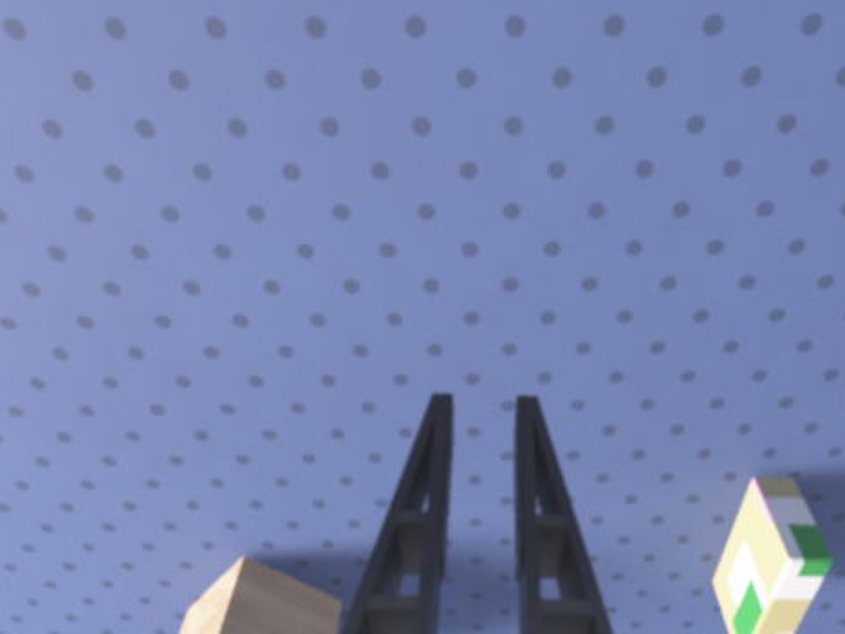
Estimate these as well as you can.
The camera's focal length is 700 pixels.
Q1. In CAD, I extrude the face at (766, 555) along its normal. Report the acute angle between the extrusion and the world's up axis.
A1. 90 deg.

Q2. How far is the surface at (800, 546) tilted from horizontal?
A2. 90 deg.

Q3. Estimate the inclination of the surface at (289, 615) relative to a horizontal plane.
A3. 90 deg.

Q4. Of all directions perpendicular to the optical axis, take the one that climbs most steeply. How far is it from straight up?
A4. 57 deg.

